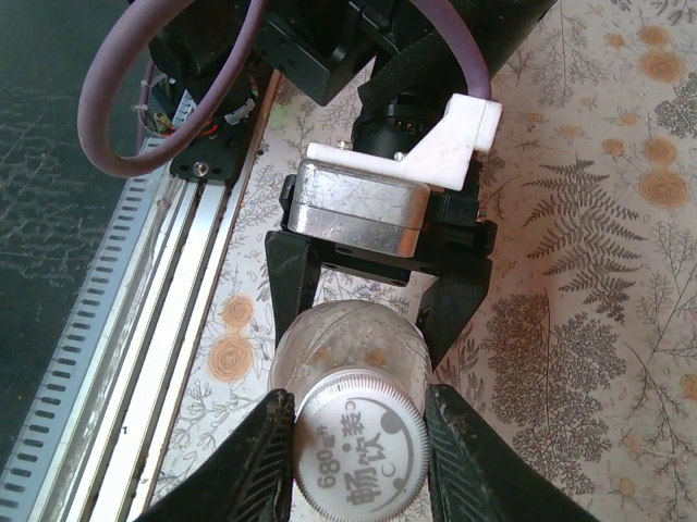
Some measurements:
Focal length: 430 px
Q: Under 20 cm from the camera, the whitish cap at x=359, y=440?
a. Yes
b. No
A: a
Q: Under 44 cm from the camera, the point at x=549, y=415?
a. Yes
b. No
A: a
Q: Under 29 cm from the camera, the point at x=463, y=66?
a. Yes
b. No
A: a
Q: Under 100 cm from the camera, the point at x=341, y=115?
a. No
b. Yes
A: b
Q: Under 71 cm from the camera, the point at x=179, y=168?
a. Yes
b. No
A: a
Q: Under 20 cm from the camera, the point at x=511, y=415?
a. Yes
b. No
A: b
